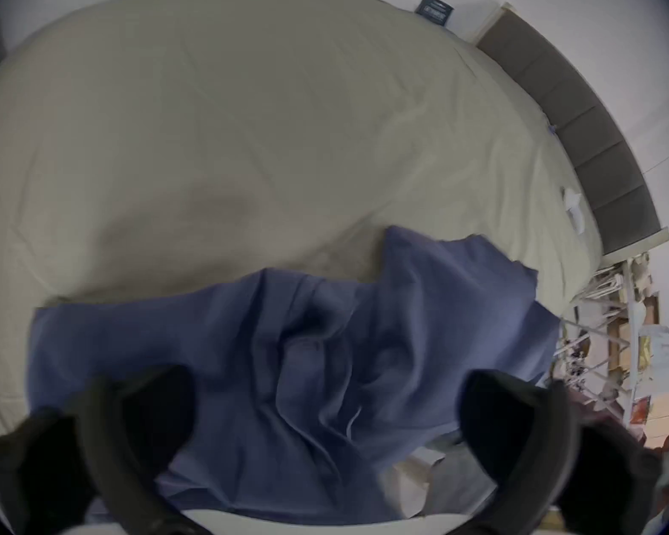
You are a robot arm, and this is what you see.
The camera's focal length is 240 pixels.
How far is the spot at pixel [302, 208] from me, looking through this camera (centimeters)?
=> 16.9
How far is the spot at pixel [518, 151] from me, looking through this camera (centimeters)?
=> 37.0
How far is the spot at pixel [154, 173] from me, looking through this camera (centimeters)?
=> 13.5
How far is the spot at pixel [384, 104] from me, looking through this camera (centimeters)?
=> 23.6
